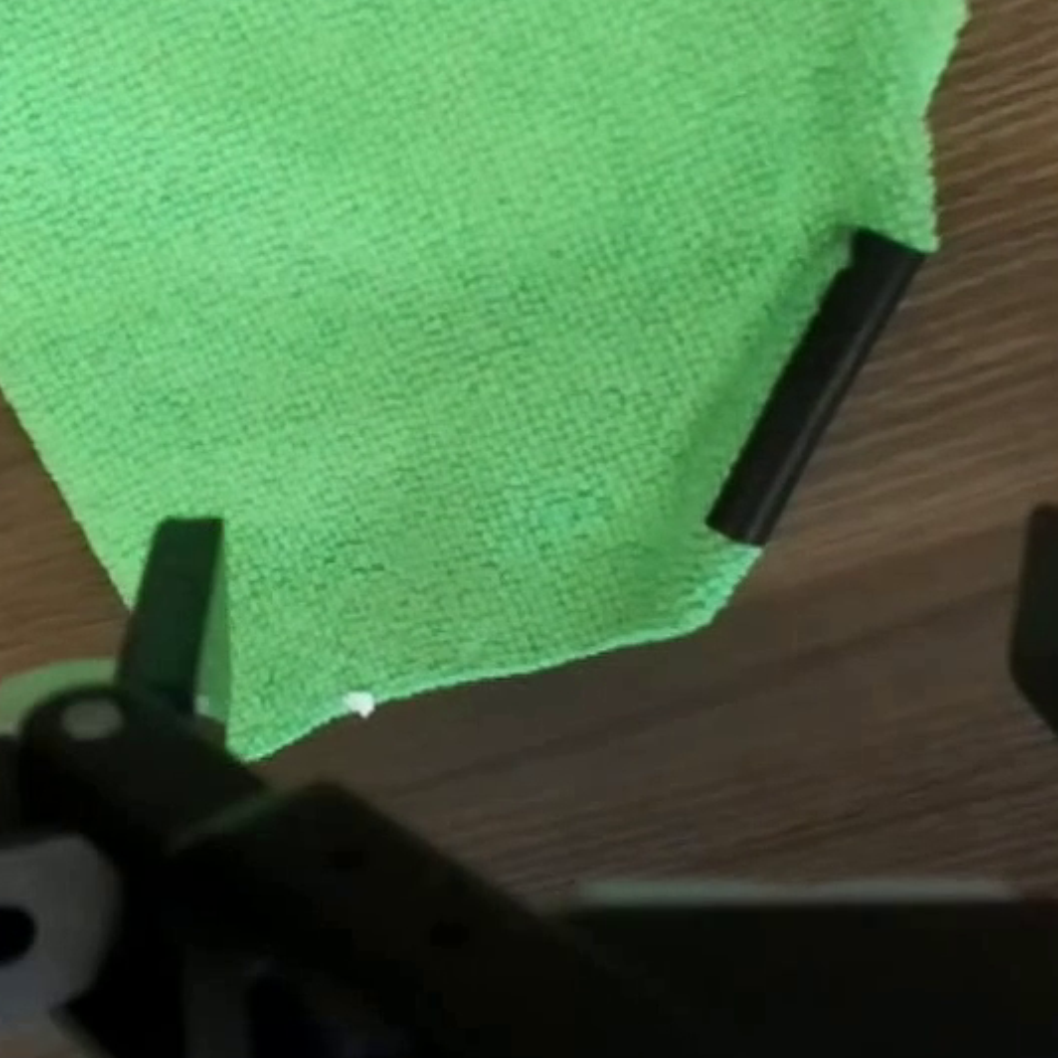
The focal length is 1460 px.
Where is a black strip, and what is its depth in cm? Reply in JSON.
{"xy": [816, 382], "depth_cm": 23.0}
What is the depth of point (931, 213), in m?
0.222
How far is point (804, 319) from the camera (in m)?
0.234
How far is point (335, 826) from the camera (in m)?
0.093
